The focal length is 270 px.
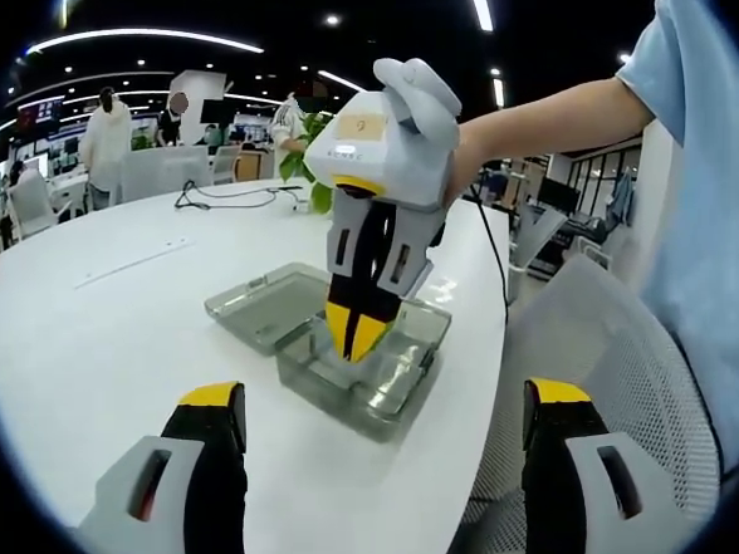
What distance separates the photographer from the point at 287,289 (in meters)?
0.33

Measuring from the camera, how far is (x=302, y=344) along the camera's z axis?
246mm

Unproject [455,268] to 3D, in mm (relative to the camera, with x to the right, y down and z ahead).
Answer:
(187, -19, 556)

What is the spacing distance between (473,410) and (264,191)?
3.403 feet

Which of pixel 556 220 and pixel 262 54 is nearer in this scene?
pixel 556 220

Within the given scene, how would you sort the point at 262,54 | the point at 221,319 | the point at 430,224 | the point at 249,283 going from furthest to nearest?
1. the point at 262,54
2. the point at 249,283
3. the point at 221,319
4. the point at 430,224

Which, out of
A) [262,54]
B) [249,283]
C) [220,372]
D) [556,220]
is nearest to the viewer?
[220,372]

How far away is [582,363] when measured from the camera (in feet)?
0.64

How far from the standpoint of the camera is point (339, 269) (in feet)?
0.64

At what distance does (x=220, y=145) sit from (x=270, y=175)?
1493 millimetres

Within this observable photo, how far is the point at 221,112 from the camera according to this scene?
2.82 metres

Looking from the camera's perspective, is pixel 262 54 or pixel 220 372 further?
pixel 262 54

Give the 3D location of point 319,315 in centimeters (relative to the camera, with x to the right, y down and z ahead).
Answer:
(-5.1, 4.0, 26.7)

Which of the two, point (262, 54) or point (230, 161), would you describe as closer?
point (230, 161)

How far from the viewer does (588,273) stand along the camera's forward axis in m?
0.26

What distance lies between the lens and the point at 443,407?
0.23 m

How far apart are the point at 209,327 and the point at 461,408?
0.954 ft

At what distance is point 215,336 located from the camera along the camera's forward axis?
25.9 centimetres

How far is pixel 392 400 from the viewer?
18.1 centimetres

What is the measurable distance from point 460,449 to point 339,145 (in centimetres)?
24.1

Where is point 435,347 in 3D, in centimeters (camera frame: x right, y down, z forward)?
(6.2, 6.7, 24.1)

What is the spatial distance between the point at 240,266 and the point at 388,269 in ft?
1.08

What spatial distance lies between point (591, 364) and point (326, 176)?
0.932 feet
